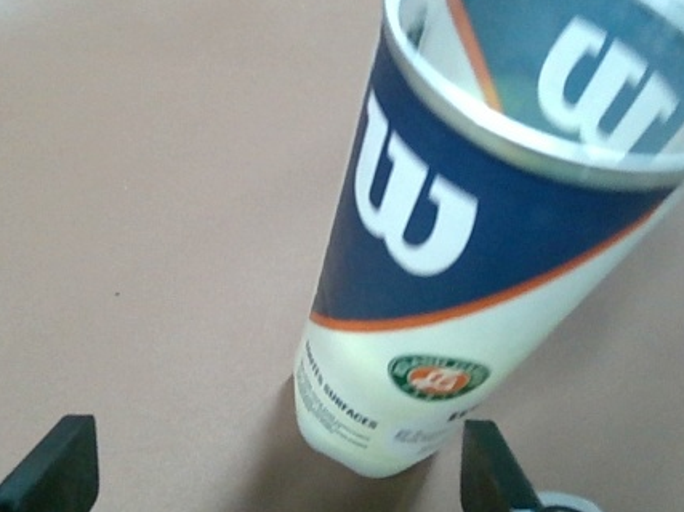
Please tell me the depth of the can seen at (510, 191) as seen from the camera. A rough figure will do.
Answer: 11 cm.
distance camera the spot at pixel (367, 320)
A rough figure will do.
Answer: 17 cm.
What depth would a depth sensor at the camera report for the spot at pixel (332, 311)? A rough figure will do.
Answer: 19 cm.
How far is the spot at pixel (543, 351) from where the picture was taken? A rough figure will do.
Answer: 33 cm.
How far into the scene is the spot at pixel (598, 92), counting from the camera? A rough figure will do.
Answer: 16 cm.
